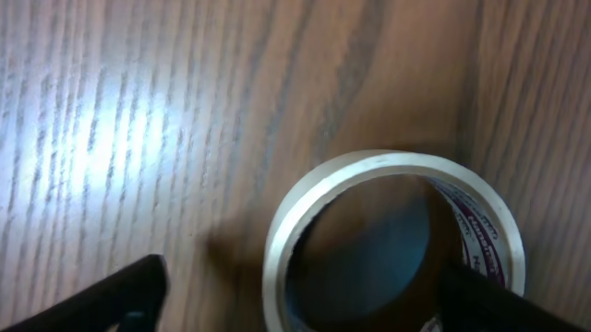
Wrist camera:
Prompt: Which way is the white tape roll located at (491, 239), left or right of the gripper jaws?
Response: I'd say right.

